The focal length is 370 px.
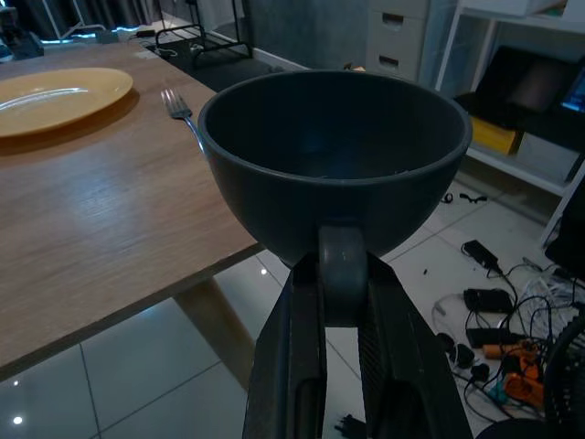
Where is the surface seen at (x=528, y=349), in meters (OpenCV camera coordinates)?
(0.535, 0.306, 0.837)

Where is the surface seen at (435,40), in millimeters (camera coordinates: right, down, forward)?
(477, -584, 1236)

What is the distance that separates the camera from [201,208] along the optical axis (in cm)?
25.7

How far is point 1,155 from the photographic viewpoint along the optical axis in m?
0.350

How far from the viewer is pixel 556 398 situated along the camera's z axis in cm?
54.3

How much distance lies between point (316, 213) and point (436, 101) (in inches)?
2.89

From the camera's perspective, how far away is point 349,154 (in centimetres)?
17.7

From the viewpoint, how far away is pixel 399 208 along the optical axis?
0.099m

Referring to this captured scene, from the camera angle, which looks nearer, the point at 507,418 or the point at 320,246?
the point at 320,246

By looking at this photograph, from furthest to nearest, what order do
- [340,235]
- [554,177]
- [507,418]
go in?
[554,177] > [507,418] > [340,235]

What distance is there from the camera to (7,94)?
1.451 feet

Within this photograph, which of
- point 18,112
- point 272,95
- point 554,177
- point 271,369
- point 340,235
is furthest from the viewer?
point 554,177

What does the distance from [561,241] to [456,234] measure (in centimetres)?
27.9

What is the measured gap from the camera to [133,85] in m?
0.471

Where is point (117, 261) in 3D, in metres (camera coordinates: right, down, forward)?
(-0.105, 0.028, 0.222)

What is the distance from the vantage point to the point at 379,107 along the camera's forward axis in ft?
0.532

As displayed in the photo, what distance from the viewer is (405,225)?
113mm

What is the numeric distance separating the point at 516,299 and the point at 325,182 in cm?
109.1

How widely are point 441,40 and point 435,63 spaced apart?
0.074 m

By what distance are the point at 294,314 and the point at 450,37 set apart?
4.437 feet

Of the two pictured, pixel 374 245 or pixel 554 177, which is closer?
pixel 374 245

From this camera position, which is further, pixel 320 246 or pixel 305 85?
pixel 305 85

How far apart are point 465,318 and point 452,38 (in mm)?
867
